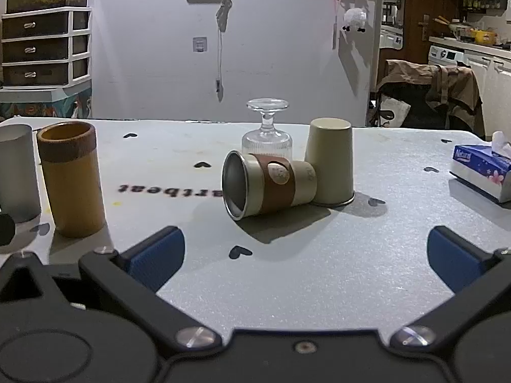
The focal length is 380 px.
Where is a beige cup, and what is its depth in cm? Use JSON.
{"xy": [257, 183], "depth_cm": 41.3}
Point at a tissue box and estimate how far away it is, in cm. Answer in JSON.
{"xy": [504, 178], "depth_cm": 48.5}
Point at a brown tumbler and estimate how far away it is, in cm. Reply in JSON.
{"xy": [68, 158], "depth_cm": 33.2}
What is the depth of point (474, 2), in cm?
309.3
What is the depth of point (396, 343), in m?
0.06
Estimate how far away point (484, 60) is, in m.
2.33
